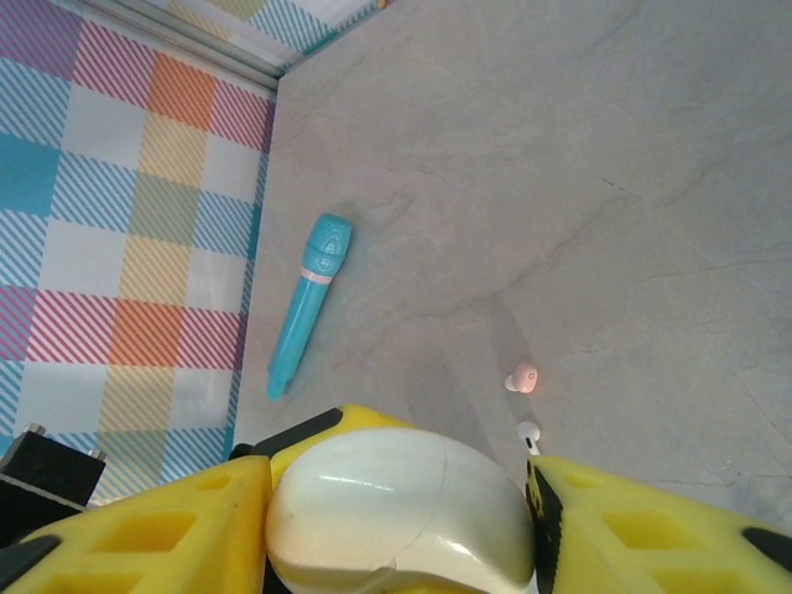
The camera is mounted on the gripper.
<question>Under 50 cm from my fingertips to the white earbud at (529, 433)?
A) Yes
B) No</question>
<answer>A</answer>
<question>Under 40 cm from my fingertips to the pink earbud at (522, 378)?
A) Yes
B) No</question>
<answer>A</answer>
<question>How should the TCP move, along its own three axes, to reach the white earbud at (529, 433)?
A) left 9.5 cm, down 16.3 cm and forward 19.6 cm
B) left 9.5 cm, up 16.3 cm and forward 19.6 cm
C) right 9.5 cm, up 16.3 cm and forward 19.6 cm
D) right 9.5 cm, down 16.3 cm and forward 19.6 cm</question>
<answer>D</answer>
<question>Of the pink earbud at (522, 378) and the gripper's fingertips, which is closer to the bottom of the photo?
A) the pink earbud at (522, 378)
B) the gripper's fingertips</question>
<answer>B</answer>
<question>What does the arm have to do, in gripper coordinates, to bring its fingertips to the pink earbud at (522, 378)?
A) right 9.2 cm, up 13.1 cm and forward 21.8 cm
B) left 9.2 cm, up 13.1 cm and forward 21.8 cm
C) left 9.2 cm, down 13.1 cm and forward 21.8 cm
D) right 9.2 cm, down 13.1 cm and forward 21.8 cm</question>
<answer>D</answer>
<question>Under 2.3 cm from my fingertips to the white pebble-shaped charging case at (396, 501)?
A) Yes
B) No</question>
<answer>A</answer>
